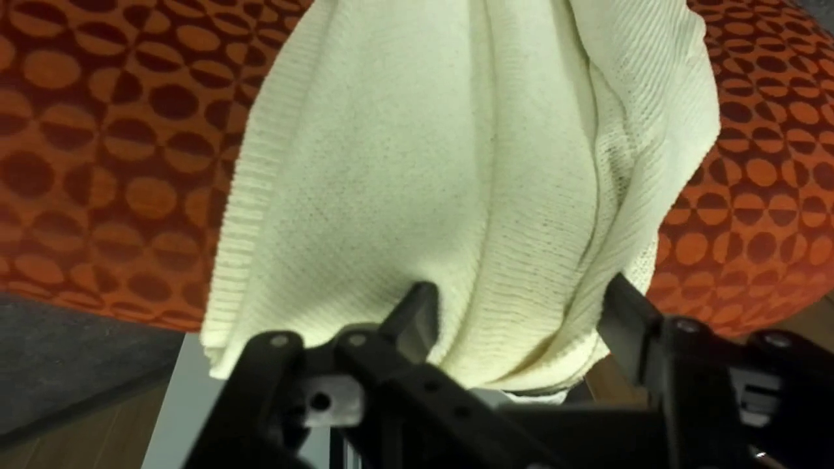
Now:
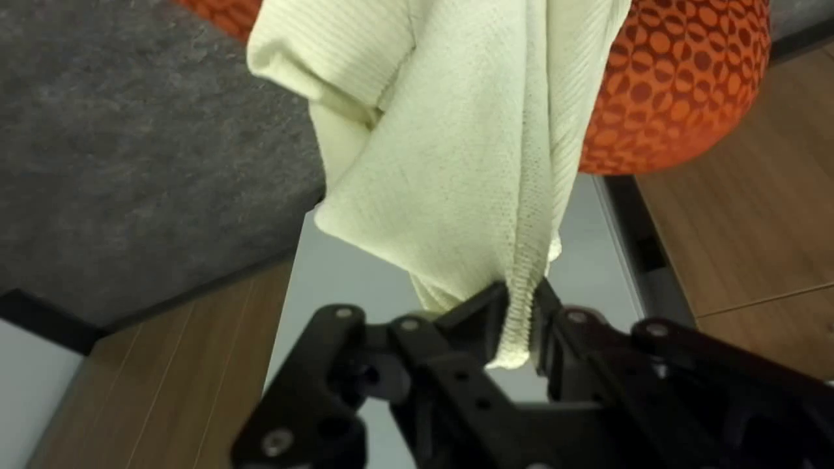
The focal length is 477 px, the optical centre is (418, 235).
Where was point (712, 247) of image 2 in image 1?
hidden
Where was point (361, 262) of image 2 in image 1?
hidden
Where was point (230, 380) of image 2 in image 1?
out of view
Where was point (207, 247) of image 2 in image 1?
[63, 367]
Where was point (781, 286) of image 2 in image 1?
hidden
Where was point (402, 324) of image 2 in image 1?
on the gripper
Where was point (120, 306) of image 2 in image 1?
out of view
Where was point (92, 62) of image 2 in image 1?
out of view
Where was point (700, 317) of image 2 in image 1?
hidden
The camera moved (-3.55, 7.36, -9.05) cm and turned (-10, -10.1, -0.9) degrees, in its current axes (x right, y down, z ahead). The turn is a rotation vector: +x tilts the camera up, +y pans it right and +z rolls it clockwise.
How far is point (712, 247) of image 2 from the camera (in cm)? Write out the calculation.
Same point in image 1: hidden, so can't triangulate
Estimated depth ≈ 92.3 cm
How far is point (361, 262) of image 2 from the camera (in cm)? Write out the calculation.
Same point in image 1: hidden, so can't triangulate
Estimated depth ≈ 119.7 cm
